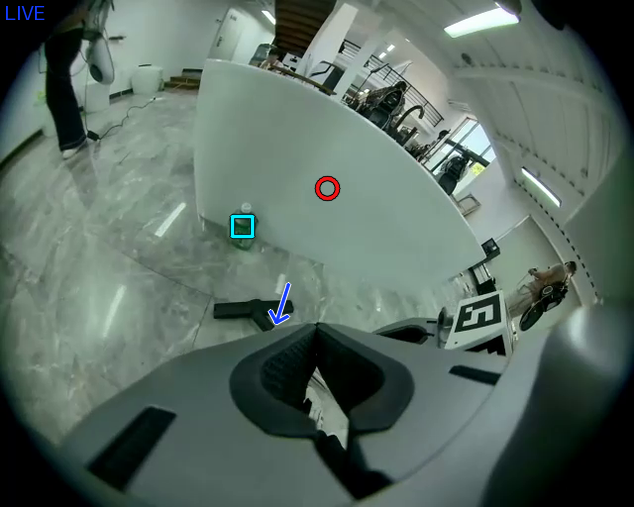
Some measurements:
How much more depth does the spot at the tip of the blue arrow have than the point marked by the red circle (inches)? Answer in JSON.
{"value_in": 2.6}
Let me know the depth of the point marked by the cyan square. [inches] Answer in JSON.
{"value_in": 18.6}
